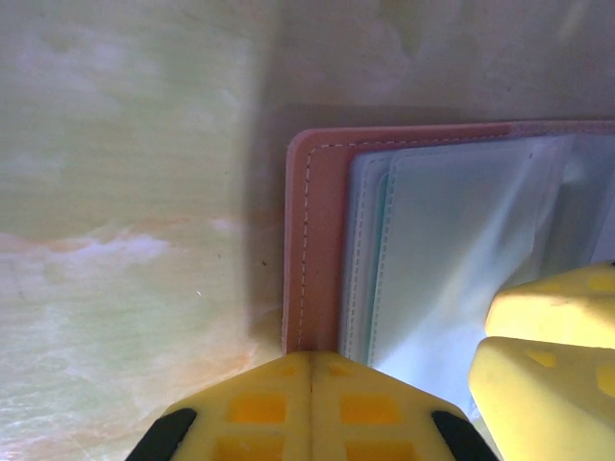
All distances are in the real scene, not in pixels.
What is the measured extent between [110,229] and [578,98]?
125 mm

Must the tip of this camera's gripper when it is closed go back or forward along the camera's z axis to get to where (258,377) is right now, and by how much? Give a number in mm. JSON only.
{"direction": "back", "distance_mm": 19}

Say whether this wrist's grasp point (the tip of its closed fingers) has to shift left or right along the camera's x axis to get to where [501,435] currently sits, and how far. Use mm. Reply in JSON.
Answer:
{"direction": "right", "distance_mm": 41}

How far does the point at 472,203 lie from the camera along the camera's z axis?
0.10m

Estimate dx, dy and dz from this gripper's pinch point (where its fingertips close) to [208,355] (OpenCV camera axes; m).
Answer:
(-0.023, -0.002, -0.011)

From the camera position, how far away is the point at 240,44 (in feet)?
0.21

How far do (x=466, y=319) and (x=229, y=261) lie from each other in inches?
2.99

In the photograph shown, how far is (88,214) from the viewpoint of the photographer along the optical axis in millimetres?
64

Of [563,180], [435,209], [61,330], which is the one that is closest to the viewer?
[61,330]

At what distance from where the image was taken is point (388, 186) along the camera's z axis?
0.08 meters

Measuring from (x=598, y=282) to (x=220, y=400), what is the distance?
10.1 centimetres

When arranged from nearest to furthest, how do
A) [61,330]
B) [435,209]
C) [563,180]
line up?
1. [61,330]
2. [435,209]
3. [563,180]

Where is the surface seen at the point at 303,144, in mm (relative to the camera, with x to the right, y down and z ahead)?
(-1, -17, 74)

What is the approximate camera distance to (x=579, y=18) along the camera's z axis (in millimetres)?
96

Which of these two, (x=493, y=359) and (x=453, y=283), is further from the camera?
(x=453, y=283)

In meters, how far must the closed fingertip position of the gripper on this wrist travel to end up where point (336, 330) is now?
0.008

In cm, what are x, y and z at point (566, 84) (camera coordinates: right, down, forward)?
(7.1, -4.0, 10.2)

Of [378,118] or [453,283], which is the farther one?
[453,283]

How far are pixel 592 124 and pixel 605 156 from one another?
0.02 metres

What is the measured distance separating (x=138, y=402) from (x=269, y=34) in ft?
0.26

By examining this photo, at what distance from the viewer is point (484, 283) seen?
0.11 meters

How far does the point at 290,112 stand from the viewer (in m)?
0.07

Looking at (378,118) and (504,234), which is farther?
(504,234)

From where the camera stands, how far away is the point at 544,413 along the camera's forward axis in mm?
69

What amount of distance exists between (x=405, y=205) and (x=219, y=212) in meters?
0.04

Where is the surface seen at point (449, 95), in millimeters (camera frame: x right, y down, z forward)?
(33, -31, 87)

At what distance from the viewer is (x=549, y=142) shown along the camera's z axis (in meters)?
0.10
